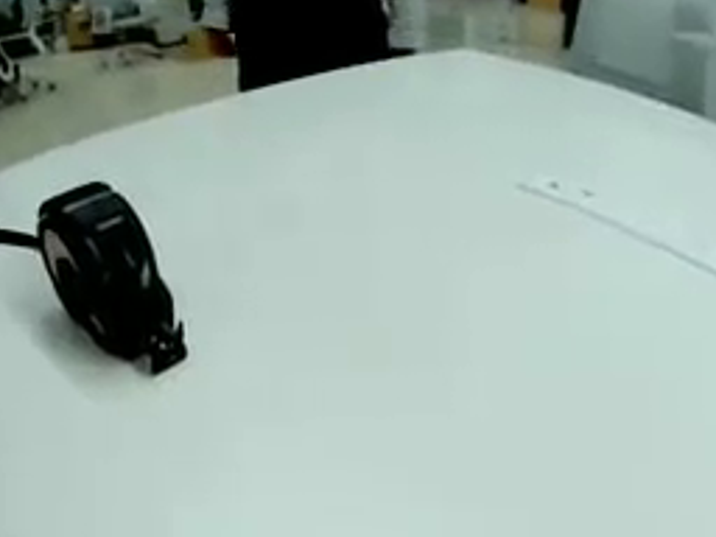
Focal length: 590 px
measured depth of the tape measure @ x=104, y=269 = 292 mm.
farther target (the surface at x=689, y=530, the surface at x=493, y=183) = The surface at x=493, y=183.
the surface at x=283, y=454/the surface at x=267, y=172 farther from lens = The surface at x=267, y=172.
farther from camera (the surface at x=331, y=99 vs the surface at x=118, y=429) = The surface at x=331, y=99.
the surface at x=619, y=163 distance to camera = 573 mm.
